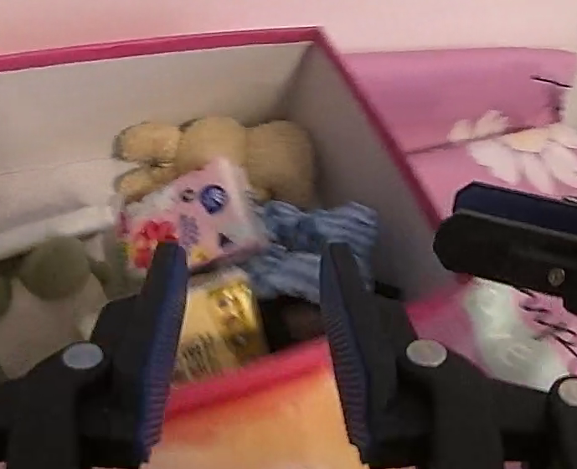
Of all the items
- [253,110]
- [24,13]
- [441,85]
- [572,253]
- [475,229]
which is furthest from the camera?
[441,85]

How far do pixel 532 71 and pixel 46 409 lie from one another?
1.714 feet

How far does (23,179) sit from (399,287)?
0.739 ft

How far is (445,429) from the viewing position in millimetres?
66

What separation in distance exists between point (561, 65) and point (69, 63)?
1.611 feet

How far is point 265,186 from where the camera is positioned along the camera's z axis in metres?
0.300

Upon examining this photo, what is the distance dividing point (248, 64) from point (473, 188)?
15.7 cm

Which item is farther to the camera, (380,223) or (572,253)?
(380,223)

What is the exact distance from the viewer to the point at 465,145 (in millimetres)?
424

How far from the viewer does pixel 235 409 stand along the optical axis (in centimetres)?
20.6

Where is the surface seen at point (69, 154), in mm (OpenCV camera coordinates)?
(-132, -45, 288)

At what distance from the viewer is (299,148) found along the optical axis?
0.305 meters

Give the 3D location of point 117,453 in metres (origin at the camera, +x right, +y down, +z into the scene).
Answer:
(-0.024, 0.034, 0.069)

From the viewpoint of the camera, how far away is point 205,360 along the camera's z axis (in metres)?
0.211

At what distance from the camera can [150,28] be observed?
0.954 ft

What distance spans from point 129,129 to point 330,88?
0.396ft

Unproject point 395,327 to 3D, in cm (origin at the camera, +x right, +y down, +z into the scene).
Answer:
(1.9, 1.7, 9.2)

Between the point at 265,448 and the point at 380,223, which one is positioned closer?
the point at 265,448

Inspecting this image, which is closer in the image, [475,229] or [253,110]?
[475,229]

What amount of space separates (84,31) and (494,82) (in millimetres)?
365

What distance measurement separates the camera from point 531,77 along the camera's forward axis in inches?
18.47

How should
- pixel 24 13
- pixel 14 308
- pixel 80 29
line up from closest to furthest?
1. pixel 14 308
2. pixel 24 13
3. pixel 80 29

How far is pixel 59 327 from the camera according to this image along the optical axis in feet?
0.660
